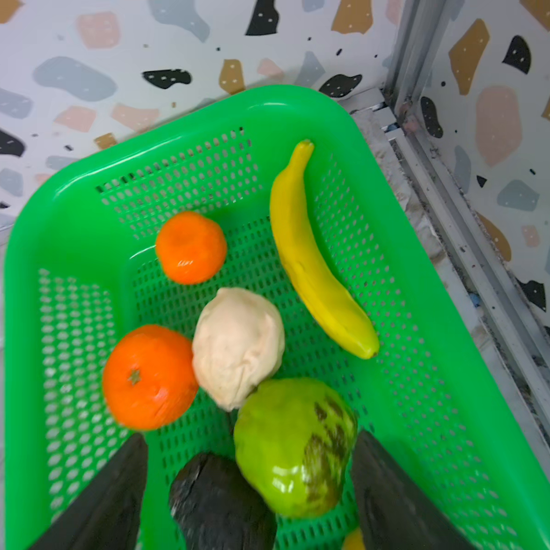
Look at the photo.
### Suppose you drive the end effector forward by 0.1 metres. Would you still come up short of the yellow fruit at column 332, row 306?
yes

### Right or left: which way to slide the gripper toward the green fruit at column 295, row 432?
right

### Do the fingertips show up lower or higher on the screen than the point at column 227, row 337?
lower

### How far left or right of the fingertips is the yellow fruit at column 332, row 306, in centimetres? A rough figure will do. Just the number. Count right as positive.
6

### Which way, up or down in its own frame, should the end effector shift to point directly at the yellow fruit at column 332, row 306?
down

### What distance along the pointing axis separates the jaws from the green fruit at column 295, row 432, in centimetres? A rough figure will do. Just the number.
5

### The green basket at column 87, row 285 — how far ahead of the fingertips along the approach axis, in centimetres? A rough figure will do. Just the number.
17

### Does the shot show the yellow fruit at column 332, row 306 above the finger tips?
yes

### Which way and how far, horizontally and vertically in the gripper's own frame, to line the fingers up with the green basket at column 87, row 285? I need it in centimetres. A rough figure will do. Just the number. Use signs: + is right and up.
-14, -4

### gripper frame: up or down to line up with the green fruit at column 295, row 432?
down

